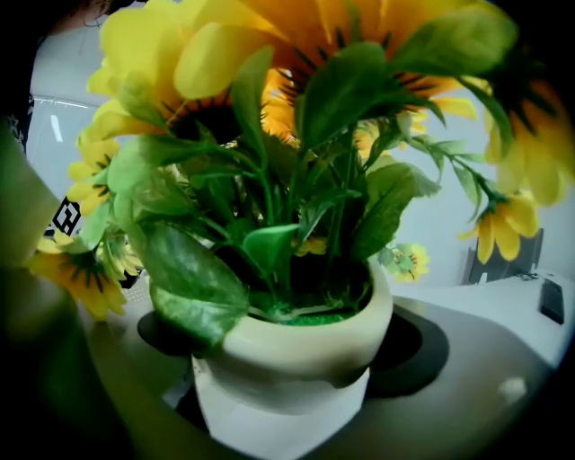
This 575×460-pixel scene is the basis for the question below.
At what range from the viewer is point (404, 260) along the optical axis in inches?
16.18

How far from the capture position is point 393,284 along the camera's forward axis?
0.418 metres

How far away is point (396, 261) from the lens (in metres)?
0.410

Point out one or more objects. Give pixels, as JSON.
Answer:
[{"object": "cream flower pot", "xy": [269, 401]}]
